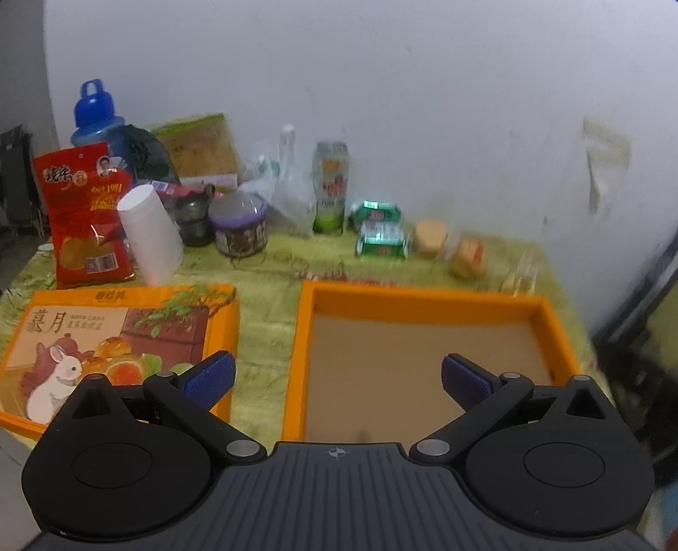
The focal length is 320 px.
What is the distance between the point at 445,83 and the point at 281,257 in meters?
0.421

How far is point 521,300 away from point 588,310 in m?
0.593

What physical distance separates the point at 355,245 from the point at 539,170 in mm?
409

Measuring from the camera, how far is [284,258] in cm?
55.1

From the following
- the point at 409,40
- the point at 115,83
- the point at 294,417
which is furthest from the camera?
the point at 115,83

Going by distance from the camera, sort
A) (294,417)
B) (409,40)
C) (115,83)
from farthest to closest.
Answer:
(115,83)
(409,40)
(294,417)

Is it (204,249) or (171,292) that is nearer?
(171,292)

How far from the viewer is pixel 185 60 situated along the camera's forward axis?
0.450 meters

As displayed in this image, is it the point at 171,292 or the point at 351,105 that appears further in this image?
the point at 351,105

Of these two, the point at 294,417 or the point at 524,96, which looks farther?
the point at 524,96

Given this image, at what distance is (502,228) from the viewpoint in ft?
2.092

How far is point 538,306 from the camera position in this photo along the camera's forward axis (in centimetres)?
44.1

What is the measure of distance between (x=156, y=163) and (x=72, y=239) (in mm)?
238

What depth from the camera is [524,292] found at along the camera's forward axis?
0.490 m

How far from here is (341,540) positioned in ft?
0.123

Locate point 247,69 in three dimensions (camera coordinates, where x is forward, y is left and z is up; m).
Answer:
(0.468, 0.160, 0.363)

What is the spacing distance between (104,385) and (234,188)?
1.844ft

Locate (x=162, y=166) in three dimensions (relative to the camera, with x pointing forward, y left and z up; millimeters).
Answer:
(571, 365, 228)

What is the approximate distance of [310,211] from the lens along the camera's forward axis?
0.556 m

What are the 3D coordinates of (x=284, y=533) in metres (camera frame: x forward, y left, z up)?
(0.038, 0.009, -0.040)

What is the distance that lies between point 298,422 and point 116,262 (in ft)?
1.384

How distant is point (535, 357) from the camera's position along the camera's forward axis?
0.413 metres

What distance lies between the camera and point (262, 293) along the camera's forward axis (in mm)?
485
